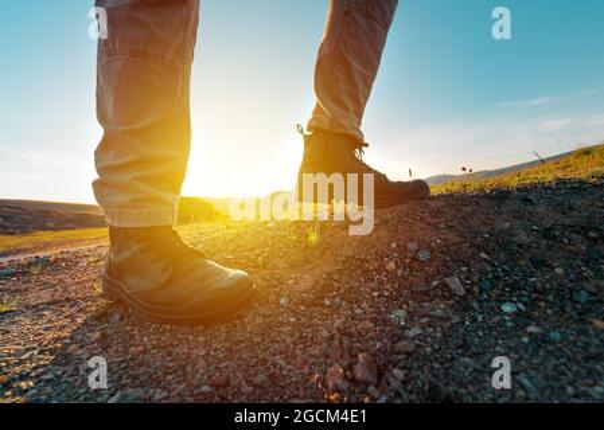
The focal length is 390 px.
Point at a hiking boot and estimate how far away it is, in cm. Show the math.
Pixel: (171, 278)
Edges: (108, 257), (248, 305)
Apparent size = √((248 − 108)² + (305 − 257)²) = 148 px
True size ≈ 27.9 cm
Distance from the camera = focal length × true size ÷ apparent size = 390 × 27.9 ÷ 148 = 73.5 cm
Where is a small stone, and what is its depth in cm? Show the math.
Pixel: (129, 397)
Edges: (109, 399), (145, 394)
Apparent size = √((145 − 109)² + (399 − 394)²) = 36 px
True size ≈ 5.4 cm
Distance from the camera = focal length × true size ÷ apparent size = 390 × 5.4 ÷ 36 = 58.5 cm
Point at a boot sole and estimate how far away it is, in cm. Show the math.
Pixel: (172, 312)
Edges: (105, 296), (240, 315)
Apparent size = √((240 − 105)² + (315 − 296)²) = 136 px
True size ≈ 25.4 cm
Distance from the camera = focal length × true size ÷ apparent size = 390 × 25.4 ÷ 136 = 72.8 cm
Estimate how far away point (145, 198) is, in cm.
72.1
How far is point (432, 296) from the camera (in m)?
0.754
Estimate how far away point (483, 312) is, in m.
0.707
